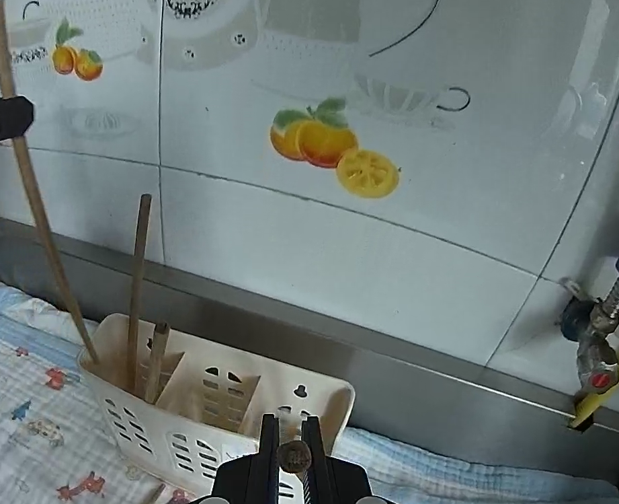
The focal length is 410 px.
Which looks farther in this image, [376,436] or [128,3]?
[376,436]

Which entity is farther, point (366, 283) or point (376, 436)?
point (376, 436)

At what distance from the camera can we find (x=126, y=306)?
413 mm

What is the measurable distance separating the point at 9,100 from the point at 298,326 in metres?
0.292

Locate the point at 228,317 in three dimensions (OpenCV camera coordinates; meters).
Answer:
(-0.076, 0.061, 0.380)

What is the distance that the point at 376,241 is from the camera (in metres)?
0.326

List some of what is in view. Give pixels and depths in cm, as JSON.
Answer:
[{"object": "holder", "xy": [219, 406], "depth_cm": 31.5}]

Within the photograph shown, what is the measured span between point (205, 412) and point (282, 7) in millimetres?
318

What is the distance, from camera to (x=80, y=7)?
0.275m

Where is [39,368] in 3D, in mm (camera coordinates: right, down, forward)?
(-311, 122, 389)

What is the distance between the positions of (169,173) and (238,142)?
7.4 cm

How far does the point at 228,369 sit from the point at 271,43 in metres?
0.242

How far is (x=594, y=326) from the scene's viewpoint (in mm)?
260

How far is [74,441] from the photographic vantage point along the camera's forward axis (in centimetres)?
32.9

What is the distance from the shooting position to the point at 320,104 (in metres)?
0.283

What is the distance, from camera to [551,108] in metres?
0.234

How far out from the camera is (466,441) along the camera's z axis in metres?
0.372

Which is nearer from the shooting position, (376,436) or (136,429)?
(136,429)
